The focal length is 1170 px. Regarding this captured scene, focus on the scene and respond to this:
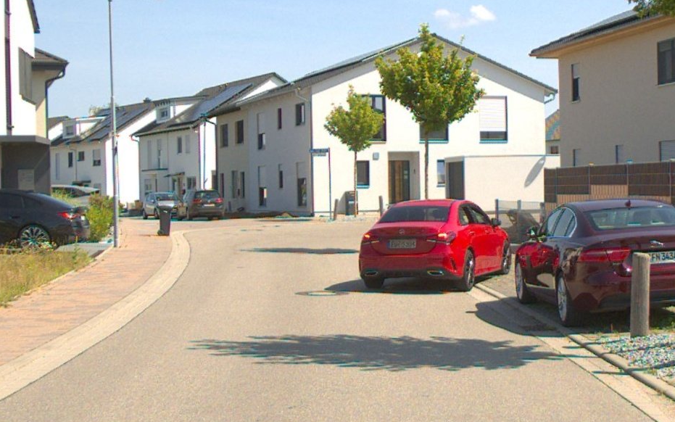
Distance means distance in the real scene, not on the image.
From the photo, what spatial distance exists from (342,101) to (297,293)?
129 feet

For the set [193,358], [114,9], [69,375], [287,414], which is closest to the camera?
[287,414]

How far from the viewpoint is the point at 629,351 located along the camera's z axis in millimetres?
11103

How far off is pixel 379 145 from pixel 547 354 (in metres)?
46.5

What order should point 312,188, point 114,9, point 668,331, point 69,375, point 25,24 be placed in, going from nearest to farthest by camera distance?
1. point 69,375
2. point 668,331
3. point 114,9
4. point 25,24
5. point 312,188

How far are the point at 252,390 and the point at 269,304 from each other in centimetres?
713

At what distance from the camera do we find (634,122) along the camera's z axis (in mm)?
34773

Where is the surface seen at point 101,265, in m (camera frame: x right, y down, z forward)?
(-4.75, 1.06, 23.96)

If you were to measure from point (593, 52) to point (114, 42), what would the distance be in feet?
50.6

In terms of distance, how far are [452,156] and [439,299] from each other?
126ft

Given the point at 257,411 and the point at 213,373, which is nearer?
the point at 257,411

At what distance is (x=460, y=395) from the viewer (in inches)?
357

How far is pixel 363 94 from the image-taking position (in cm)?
5742

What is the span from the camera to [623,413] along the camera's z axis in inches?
328

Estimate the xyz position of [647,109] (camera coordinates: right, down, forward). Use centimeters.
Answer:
(909, -283, 3390)

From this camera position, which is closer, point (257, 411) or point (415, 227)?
point (257, 411)

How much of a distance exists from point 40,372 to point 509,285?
10.3m

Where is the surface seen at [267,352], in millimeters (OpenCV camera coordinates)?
(-690, 1323, 11583)

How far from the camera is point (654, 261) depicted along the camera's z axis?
1207 centimetres

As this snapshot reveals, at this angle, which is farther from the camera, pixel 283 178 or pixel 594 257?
pixel 283 178

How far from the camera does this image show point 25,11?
3655 centimetres

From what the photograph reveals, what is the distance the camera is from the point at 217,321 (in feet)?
47.5

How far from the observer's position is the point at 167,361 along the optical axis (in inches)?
440
